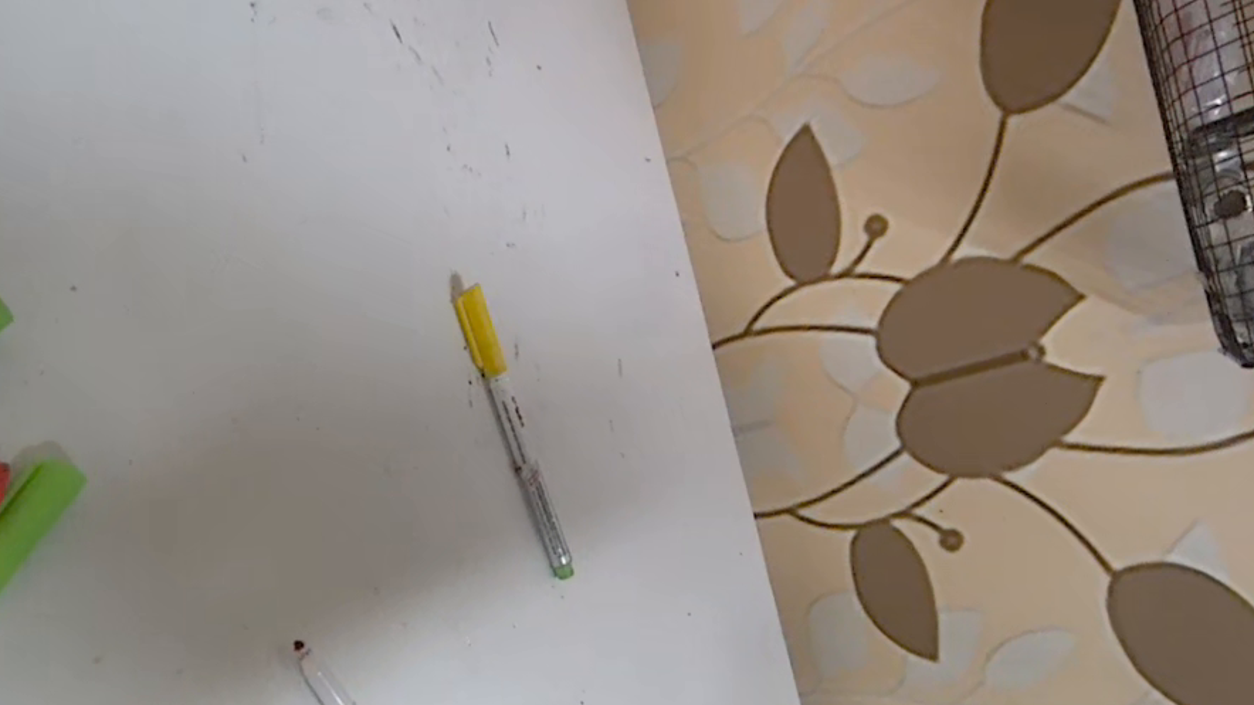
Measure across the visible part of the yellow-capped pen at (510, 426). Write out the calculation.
True size: about 13.8 cm
Edge pixels: (465, 287), (561, 578)
Size in the image = sqrt((561 - 465)^2 + (578 - 287)^2) = 306 px
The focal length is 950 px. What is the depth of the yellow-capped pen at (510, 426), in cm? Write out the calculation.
Distance = focal length * true size / size in the image = 950 * 13.8 / 306 = 42.8 cm
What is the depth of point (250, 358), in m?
0.33
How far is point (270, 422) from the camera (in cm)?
33.6
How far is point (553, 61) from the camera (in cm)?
58.1
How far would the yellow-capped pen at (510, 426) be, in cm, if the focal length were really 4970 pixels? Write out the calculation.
Distance = focal length * true size / size in the image = 4970 * 13.8 / 306 = 224.1 cm
